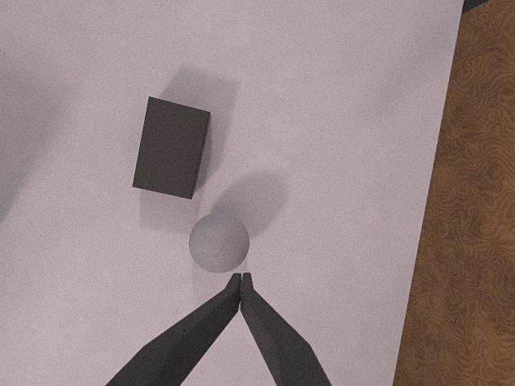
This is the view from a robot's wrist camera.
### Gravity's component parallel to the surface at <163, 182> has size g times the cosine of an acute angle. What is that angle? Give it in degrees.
90 deg.

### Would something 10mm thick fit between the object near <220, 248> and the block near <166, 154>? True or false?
True.

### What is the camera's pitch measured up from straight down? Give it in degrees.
12 deg.

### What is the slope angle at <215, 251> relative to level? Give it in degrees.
8 deg.

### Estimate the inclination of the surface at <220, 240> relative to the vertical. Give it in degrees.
68 deg.

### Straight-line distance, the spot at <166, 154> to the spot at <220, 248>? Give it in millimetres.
71mm.

